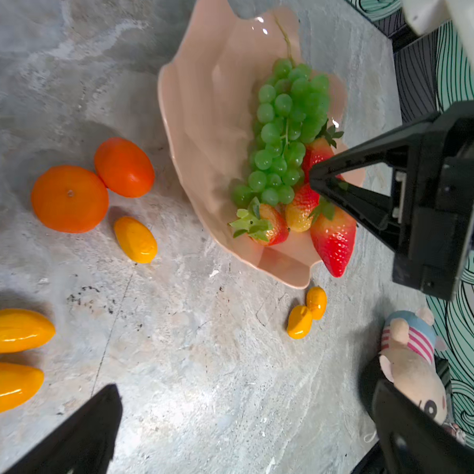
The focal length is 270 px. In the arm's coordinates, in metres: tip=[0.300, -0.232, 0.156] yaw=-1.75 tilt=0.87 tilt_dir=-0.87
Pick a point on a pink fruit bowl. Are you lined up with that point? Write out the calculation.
Pink fruit bowl: at (216, 73)
Where the gripper would land if it went straight down: (131, 340)
Gap right in the picture ≈ 0.054 m
Gap up in the picture ≈ 0.226 m
Picture right, in the arm's axes = (cos(yaw), sin(yaw)) = (cos(-1.75), sin(-1.75)) = (-0.178, -0.984)
Picture up, in the arm's axes = (-sin(yaw), cos(yaw)) = (0.984, -0.178)
Move = gap right × picture right + gap up × picture up = 0.054 × (-0.178, -0.984) + 0.226 × (0.984, -0.178) = (0.213, -0.093) m
New position = tip + move = (0.300, -0.232) + (0.213, -0.093) = (0.513, -0.325) m
Distance to move = √(0.213² + (-0.093)²) = 0.232 m
Lined up (within 0.02 m)? 0.232 ≥ 0.02, so no
